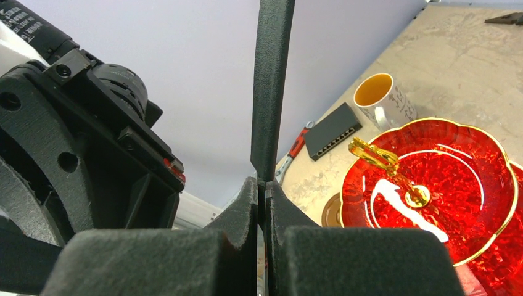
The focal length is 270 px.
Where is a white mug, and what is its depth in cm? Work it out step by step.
Position in the image: (383, 104)
Edges: (367, 116), (400, 92)
Size in the image = sqrt((400 - 367)^2 + (116 - 92)^2) = 41 px
Actual size: about 7.9 cm
Depth = focal length * actual size / size in the image = 270 * 7.9 / 41 = 52.0 cm
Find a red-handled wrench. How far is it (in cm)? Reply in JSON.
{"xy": [298, 144], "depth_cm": 79.7}
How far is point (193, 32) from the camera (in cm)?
65.9
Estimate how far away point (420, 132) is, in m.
0.269
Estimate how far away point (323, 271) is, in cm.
3.1
